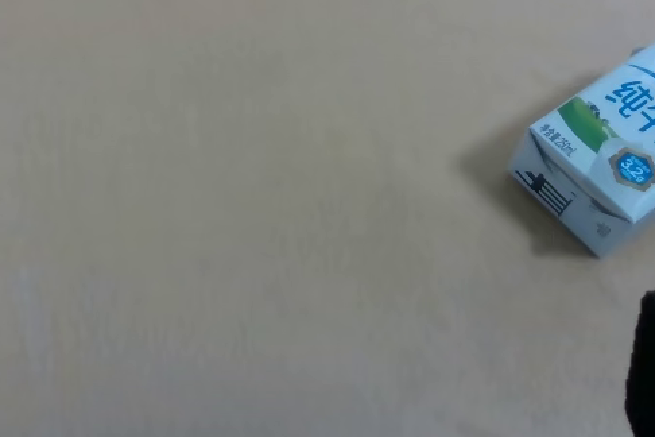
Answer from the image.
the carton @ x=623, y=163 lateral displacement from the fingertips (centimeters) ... 16 to the right
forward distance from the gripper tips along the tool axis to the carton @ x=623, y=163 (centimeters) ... 24
